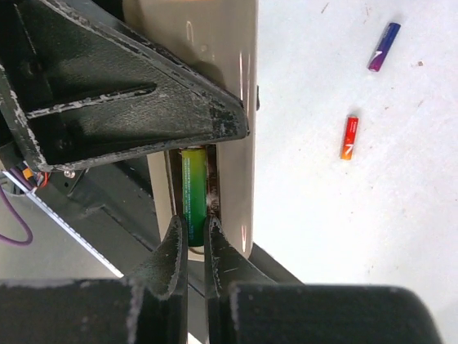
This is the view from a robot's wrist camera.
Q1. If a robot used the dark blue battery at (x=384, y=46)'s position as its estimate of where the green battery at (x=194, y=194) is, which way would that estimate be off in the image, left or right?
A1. right

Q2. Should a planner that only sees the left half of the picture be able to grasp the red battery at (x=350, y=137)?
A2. no

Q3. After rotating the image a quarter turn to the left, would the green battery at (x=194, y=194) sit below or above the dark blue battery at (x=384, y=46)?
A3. below

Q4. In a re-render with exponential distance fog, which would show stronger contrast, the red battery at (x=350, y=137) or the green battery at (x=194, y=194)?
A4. the green battery

